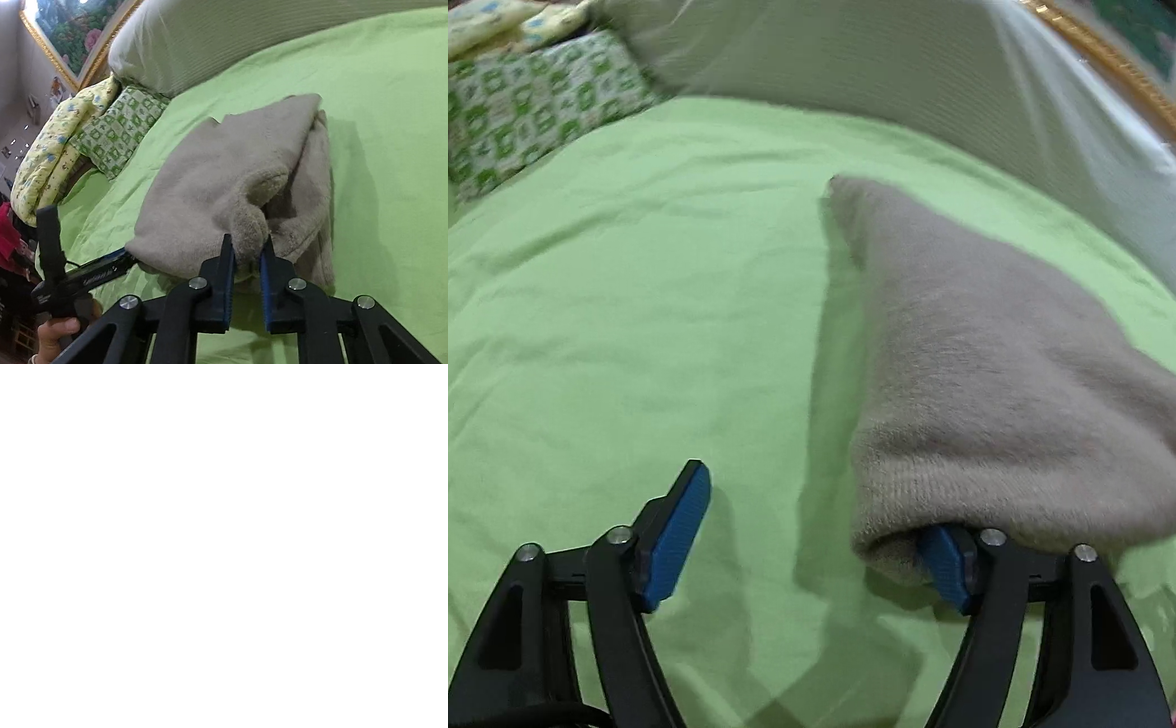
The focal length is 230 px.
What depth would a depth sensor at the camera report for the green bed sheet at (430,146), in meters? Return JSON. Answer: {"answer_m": 0.143}
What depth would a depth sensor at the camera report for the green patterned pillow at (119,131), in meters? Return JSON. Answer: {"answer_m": 0.695}
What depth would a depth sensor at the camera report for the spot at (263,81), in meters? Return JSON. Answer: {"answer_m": 0.442}
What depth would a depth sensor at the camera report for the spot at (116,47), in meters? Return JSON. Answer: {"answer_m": 0.646}
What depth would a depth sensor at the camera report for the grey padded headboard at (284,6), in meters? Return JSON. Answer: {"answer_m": 0.379}
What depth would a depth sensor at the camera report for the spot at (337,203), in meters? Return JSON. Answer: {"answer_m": 0.178}
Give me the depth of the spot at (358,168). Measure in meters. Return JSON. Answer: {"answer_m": 0.187}
